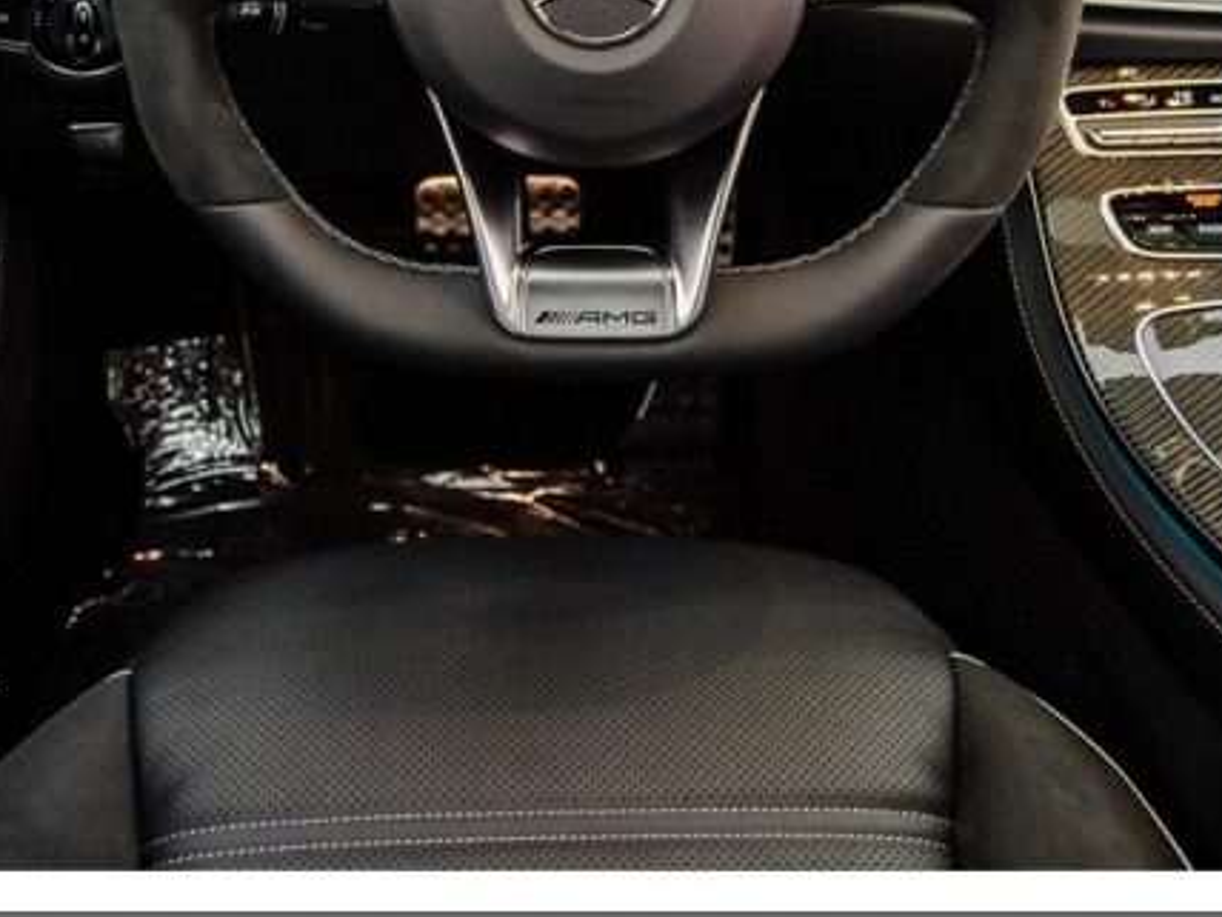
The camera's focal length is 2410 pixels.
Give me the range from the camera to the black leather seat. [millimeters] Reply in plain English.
From the lens, the black leather seat is about 957 mm away.
